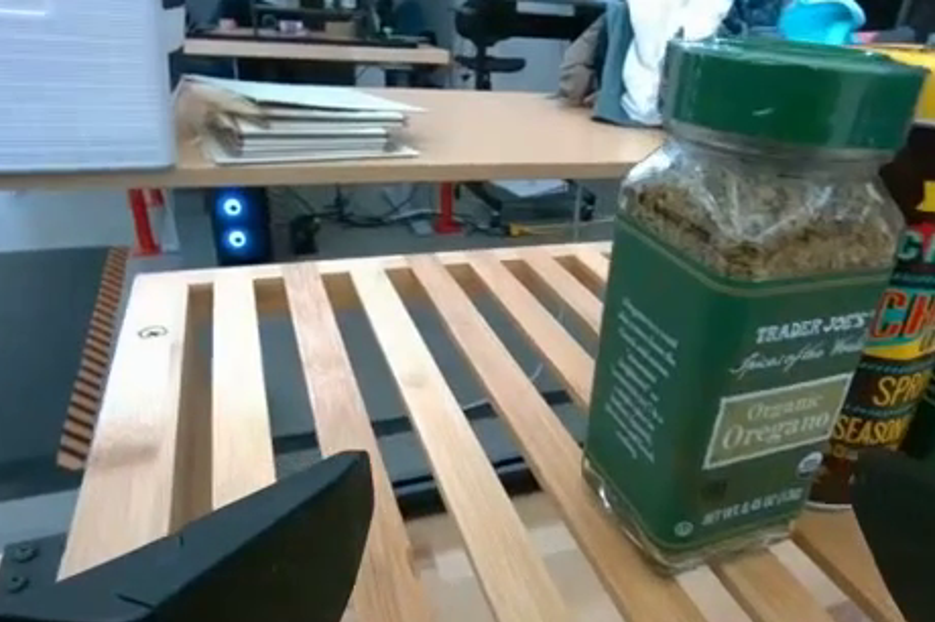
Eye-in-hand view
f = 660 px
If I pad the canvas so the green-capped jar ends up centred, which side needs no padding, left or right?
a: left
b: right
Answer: a
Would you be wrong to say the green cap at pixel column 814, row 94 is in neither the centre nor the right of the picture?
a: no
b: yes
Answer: b
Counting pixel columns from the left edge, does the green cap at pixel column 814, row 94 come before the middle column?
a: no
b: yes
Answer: a
